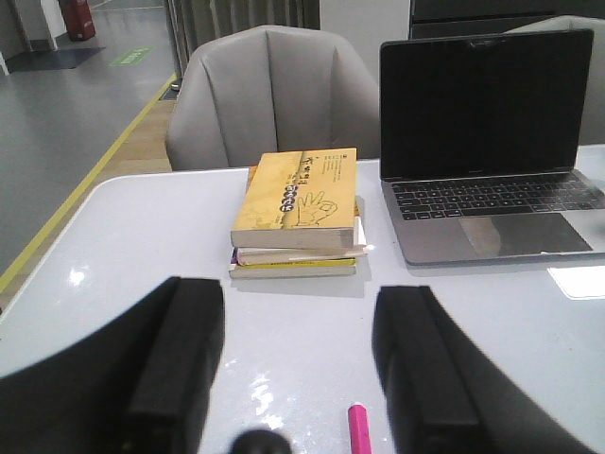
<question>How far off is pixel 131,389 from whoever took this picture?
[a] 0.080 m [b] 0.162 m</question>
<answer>[a] 0.080 m</answer>
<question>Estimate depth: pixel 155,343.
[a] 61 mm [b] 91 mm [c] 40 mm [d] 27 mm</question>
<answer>[b] 91 mm</answer>
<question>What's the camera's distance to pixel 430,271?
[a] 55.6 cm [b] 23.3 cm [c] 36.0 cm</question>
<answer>[a] 55.6 cm</answer>
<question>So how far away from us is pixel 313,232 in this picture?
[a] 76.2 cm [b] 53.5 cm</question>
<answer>[b] 53.5 cm</answer>
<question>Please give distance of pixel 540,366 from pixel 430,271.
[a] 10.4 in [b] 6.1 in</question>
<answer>[b] 6.1 in</answer>
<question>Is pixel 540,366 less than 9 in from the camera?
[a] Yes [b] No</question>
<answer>[b] No</answer>
